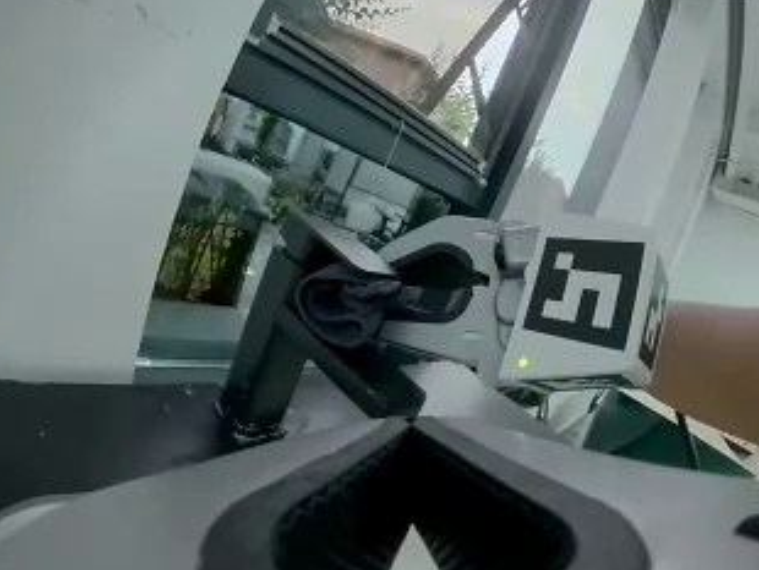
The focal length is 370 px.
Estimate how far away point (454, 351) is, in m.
0.22
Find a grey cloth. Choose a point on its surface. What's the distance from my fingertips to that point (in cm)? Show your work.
Where the fingertips would meet: pixel (431, 407), depth ~ 11.0 cm
Grey cloth: pixel (343, 304), depth ~ 23.2 cm
Ahead = object depth - fingertip depth = 23.2 - 11.0 = 12.2 cm
Right of the fingertips ~ -4.8 cm
Down from the fingertips ~ -1.0 cm
Straight-line distance = sqrt(ahead**2 + right**2 + down**2) = sqrt(12.2**2 + (-4.8)**2 + (-1.0)**2) = 13.1 cm
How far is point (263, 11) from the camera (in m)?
0.47
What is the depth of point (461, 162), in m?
0.90
